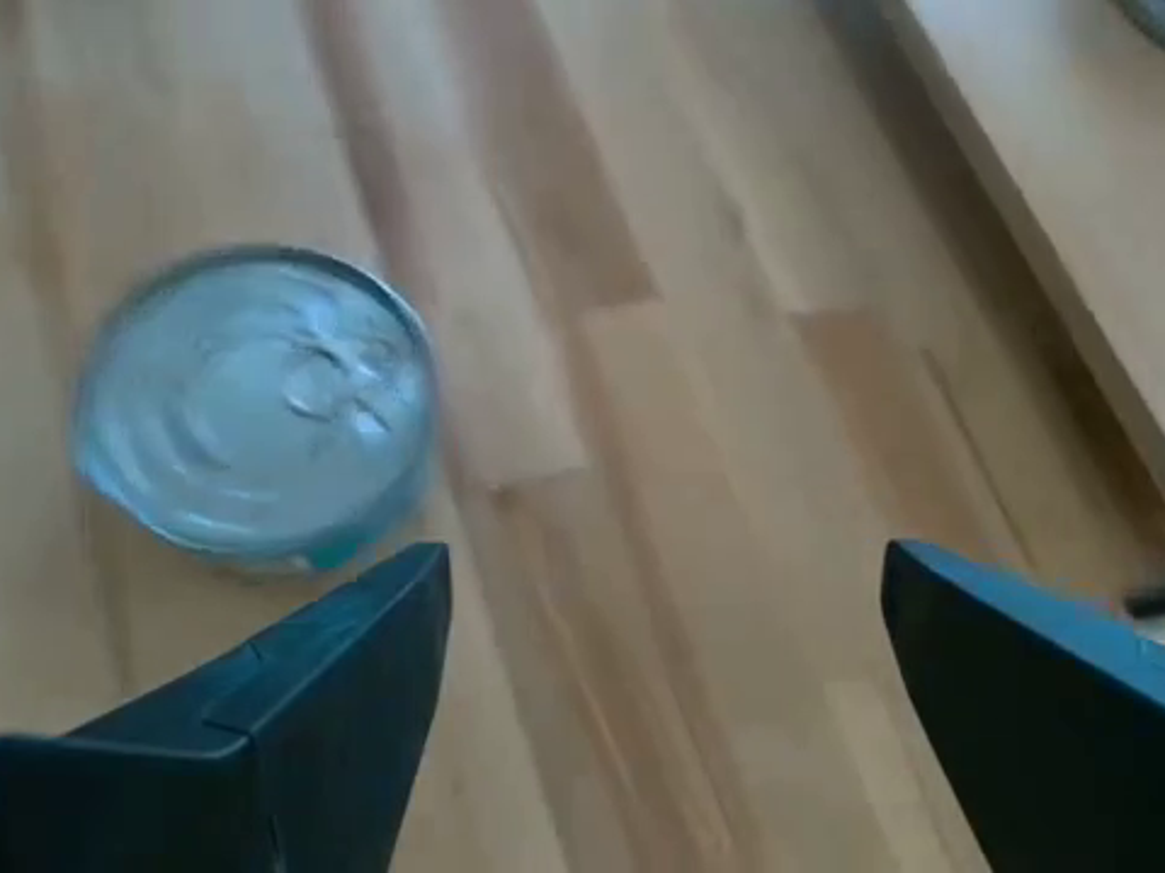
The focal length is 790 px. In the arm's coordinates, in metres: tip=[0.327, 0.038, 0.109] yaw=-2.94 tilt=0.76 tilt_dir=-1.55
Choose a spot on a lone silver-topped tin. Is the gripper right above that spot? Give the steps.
Lone silver-topped tin: at (251, 398)
Spot straight below the gripper: (570, 665)
Gap right in the image: about -0.088 m
Gap up in the image: about 0.061 m
Image right, in the arm's axes = (cos(yaw), sin(yaw)) = (cos(-2.94), sin(-2.94)) = (-0.980, -0.200)
Image up, in the arm's axes = (-sin(yaw), cos(yaw)) = (0.200, -0.980)
Move = gap right * image right + gap up * image up = -0.088 * (-0.980, -0.200) + 0.061 * (0.200, -0.980) = (0.098, -0.042) m
New position = tip + move = (0.327, 0.038) + (0.098, -0.042) = (0.425, -0.004) m
Length of the move = sqrt(0.098^2 + (-0.042)^2) = 0.107 m
Lined up (within 0.02 m)? 0.107 >= 0.02, so no
